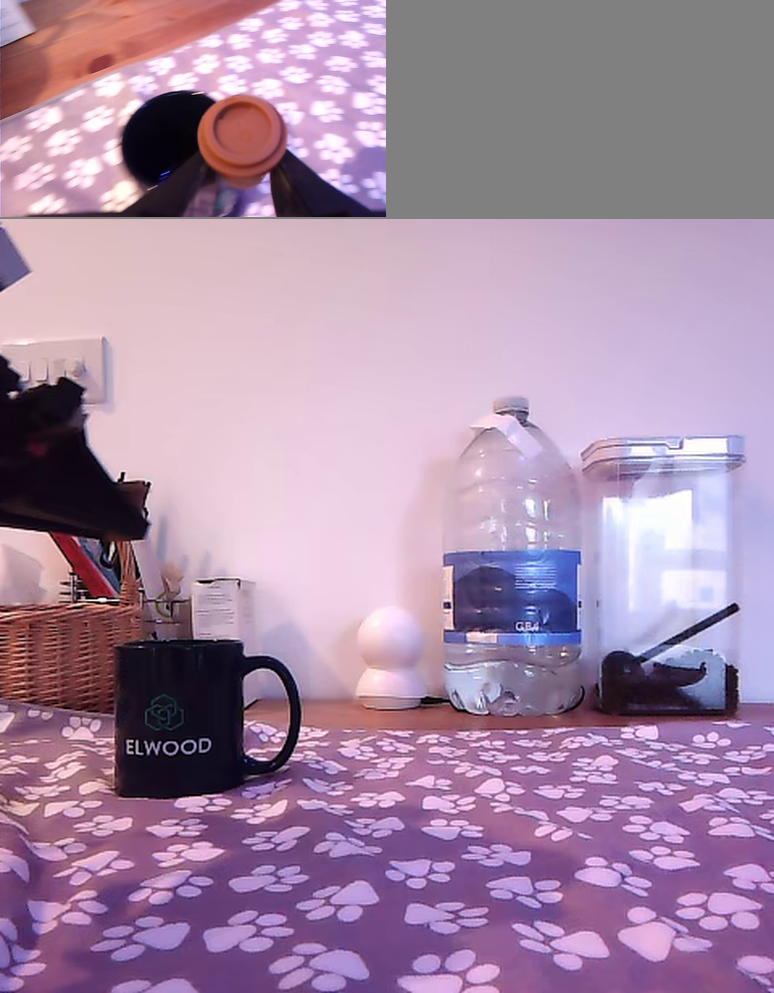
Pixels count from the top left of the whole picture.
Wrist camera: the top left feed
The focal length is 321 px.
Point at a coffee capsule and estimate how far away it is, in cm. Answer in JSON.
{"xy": [243, 136], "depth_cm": 10.0}
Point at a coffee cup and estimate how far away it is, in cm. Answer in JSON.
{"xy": [164, 136], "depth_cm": 26.7}
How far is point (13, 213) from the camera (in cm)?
27.6
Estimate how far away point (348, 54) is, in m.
0.407
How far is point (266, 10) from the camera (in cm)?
48.3
